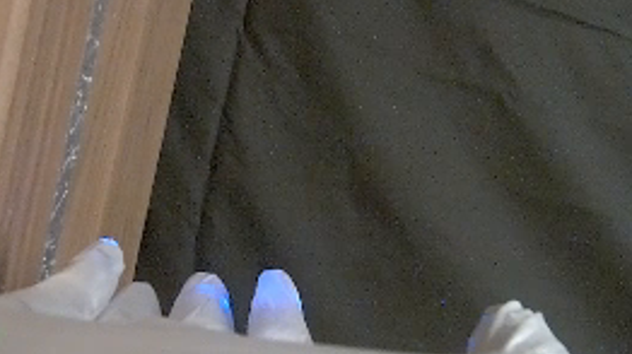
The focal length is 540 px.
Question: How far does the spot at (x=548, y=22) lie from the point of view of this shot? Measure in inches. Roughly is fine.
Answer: approx. 24 in

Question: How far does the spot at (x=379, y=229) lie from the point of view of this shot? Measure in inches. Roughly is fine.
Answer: approx. 21 in

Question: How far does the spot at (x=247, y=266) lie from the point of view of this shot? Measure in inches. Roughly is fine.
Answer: approx. 20 in

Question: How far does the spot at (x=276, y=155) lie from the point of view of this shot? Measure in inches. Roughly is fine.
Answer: approx. 21 in

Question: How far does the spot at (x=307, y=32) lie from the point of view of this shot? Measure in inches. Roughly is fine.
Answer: approx. 22 in

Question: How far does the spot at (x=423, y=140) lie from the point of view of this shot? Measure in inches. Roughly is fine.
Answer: approx. 22 in

